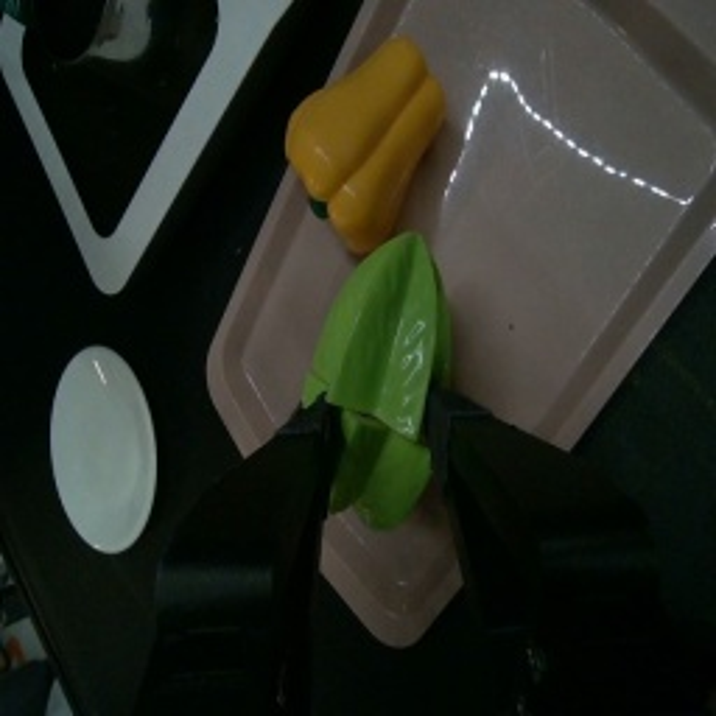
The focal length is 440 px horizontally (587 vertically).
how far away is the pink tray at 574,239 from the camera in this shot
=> The camera is 166 mm from the pink tray at 574,239.
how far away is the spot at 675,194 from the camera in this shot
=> The camera is 152 mm from the spot at 675,194.
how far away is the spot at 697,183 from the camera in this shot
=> The camera is 149 mm from the spot at 697,183.
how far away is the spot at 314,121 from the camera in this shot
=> The camera is 166 mm from the spot at 314,121.
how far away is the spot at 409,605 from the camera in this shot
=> The camera is 193 mm from the spot at 409,605.
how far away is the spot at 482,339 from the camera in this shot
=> The camera is 182 mm from the spot at 482,339.
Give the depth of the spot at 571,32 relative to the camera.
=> Roughly 164 mm from the viewpoint.
